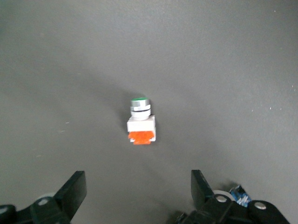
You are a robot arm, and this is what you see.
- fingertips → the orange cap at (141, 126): 0.099 m
